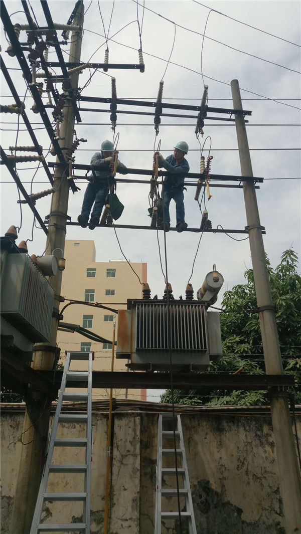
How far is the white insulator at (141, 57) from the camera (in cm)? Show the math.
Endpoints: (139, 48), (141, 65)
True size ≈ 29.4 cm
Apparent size = sqrt((141 - 139)^2 + (65 - 48)^2) = 17 px
Focal length ≈ 410 px
Distance from the camera = focal length * true size / apparent size = 410 * 29.4 / 17 = 709.1 cm
